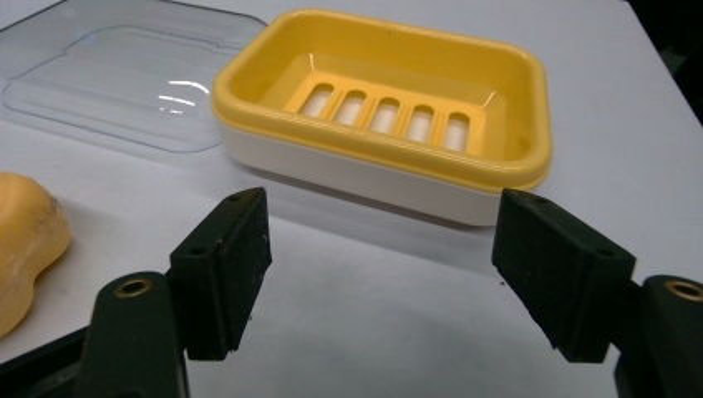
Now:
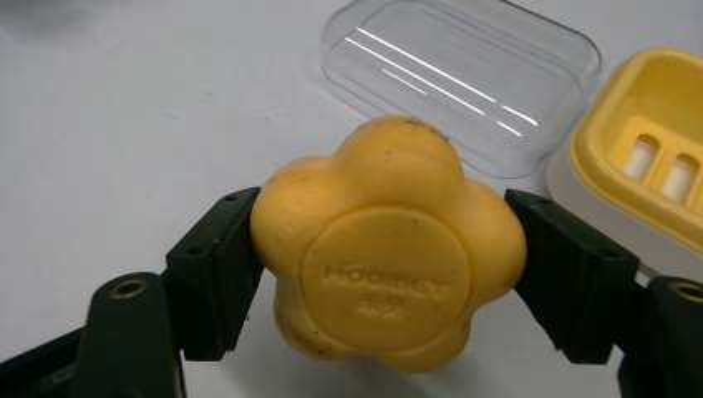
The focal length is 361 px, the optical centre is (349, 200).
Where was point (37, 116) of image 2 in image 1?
out of view
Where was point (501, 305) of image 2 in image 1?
hidden
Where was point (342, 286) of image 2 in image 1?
out of view
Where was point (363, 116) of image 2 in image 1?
[45, 133]
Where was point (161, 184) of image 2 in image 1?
out of view
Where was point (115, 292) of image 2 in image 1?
on the gripper
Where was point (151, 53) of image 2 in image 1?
out of view
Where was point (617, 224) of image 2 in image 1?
[266, 152]
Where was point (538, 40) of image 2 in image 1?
[243, 36]
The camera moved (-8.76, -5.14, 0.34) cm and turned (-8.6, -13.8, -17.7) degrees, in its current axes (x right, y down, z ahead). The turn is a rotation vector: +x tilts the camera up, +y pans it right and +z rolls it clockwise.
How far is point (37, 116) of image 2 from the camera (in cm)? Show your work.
Same point in image 1: out of view, so can't triangulate
Depth by eye ≈ 17.9 cm
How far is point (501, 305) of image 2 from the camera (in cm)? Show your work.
Same point in image 1: hidden, so can't triangulate
Depth by eye ≈ 13.7 cm
